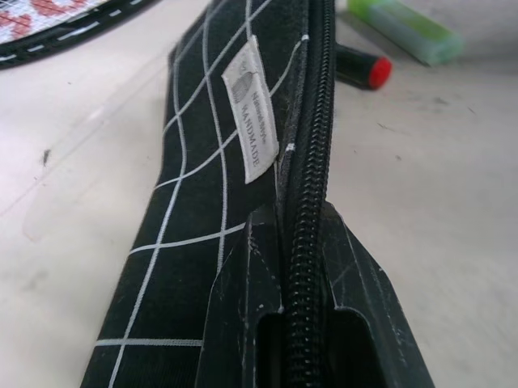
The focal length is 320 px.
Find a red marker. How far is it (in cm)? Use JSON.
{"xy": [364, 69], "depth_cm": 19.1}
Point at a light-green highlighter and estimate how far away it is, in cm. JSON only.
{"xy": [413, 31], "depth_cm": 21.0}
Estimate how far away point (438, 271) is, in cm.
11.5
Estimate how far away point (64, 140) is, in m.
0.217
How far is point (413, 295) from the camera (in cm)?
11.1
